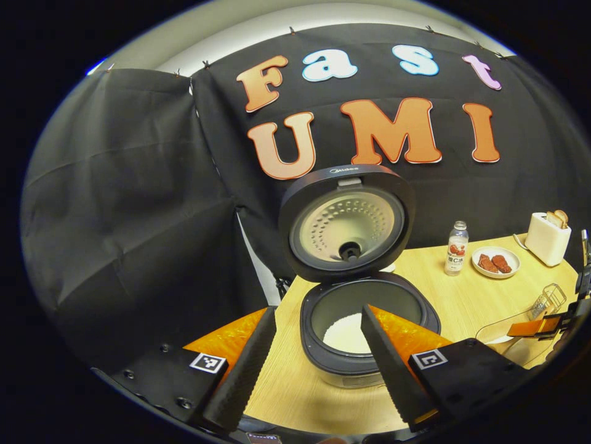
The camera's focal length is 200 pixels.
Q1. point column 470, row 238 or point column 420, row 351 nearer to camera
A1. Point column 420, row 351

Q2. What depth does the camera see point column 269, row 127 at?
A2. Around 30.8 in

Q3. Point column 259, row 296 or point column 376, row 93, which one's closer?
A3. Point column 376, row 93

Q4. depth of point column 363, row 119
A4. Around 23.8 in

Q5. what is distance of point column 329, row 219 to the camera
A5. Around 12.3 in

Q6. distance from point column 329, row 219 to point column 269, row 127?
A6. Around 27.2 in

